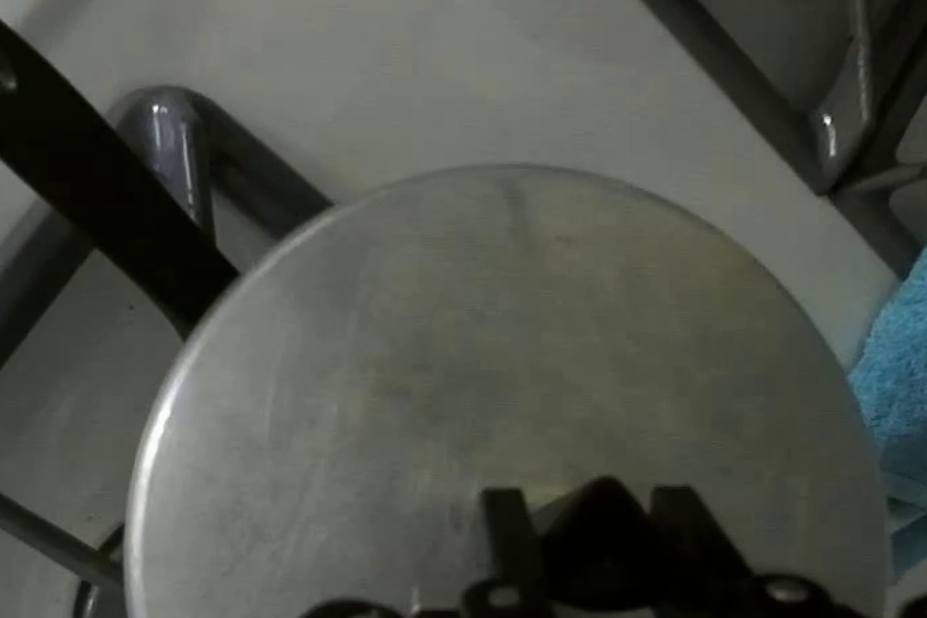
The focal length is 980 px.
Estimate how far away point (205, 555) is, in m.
0.175
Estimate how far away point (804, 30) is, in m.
0.397
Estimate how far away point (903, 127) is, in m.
0.419
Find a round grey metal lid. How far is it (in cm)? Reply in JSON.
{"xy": [414, 388], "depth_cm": 18.4}
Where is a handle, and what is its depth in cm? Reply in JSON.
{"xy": [66, 147], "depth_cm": 20.6}
